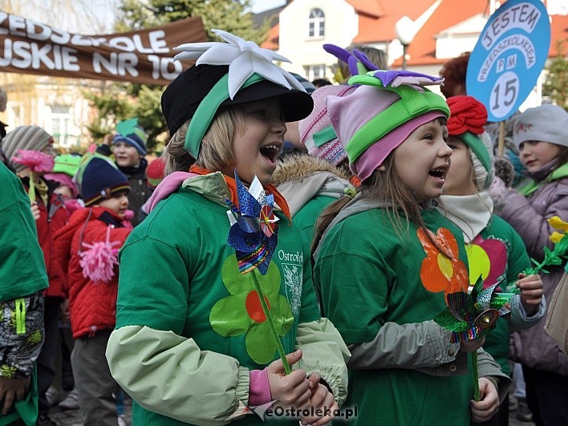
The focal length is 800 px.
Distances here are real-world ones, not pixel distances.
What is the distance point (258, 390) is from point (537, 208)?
358 centimetres

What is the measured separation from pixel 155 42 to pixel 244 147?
6016 mm

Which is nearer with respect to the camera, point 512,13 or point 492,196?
point 492,196

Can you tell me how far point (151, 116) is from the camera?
26638mm

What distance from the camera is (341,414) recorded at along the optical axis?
3.01 metres

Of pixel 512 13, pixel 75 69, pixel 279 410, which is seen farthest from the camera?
pixel 75 69

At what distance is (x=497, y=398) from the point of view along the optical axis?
3.14 m

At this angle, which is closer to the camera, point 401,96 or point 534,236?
point 401,96

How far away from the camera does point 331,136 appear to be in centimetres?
413

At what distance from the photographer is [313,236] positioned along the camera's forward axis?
359 centimetres

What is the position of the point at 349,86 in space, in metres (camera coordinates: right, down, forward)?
(0.29, -0.57, 3.57)

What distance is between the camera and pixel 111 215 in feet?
19.4

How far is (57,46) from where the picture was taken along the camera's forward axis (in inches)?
296

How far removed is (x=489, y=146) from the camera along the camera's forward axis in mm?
4313

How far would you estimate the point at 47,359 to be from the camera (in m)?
6.47

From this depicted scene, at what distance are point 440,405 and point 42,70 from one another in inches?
223

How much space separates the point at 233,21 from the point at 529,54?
22.4 metres

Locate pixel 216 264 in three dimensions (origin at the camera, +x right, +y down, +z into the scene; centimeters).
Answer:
(-20, 15, 234)

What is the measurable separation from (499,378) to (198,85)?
1.71 meters

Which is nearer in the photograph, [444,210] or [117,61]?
[444,210]

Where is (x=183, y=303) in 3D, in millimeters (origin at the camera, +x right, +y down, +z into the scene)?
(-285, 257, 2266)

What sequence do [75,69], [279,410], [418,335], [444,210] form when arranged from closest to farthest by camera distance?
1. [279,410]
2. [418,335]
3. [444,210]
4. [75,69]

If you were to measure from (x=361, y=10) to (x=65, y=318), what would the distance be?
1991 inches
